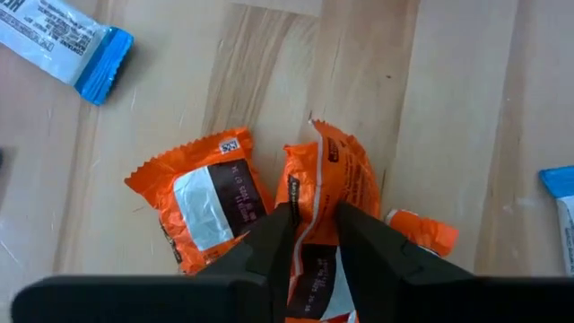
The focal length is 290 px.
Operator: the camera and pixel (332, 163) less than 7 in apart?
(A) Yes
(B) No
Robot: (A) Yes
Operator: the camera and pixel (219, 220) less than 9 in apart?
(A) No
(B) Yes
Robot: (B) Yes
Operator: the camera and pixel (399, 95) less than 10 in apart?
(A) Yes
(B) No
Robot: (A) Yes
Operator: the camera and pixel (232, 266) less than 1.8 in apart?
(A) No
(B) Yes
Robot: (A) No
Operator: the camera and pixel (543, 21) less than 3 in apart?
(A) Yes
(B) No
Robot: (B) No
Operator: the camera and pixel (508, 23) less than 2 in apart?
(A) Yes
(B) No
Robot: (B) No
